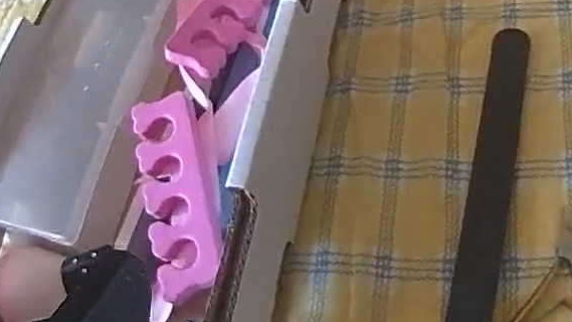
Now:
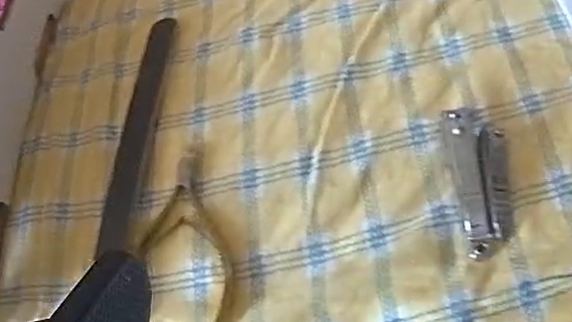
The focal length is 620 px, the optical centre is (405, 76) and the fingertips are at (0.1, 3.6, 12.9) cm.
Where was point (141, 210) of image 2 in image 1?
[506, 282]
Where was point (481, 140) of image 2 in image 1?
out of view
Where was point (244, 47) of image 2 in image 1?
out of view
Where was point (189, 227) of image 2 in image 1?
[570, 311]
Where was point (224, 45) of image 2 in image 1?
out of view
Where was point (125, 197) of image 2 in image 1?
[483, 261]
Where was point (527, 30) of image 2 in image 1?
out of view
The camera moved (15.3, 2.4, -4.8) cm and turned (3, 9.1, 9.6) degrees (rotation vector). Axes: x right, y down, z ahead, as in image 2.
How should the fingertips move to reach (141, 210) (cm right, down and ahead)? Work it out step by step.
In image 1: (506, 282)
Lens distortion: too large to triangulate
Depth ≈ 29.4 cm
Right of the camera ≈ -13.6 cm
Down from the camera ≈ 6.9 cm
Offset = (right, down, depth) − fingertips = (-13.6, 6.9, 29.4) − (0.1, 3.6, 12.9) = (-13.7, 3.3, 16.5) cm
If I closed now, would that point be between the fingertips? no
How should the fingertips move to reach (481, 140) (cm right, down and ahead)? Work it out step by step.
In image 1: out of view, so can't triangulate
Depth ≈ 29.0 cm
Right of the camera = (x − centre x) × depth ÷ focal length = (481 − 405) × 29.0 ÷ 620 = 3.6 cm
Down from the camera = (y − centre y) × depth ÷ focal length = (140 − 76) × 29.0 ÷ 620 = 3.0 cm
Offset = (right, down, depth) − fingertips = (3.6, 3.0, 29.0) − (0.1, 3.6, 12.9) = (3.5, -0.6, 16.1) cm
If I closed now, would that point be between the fingertips? no
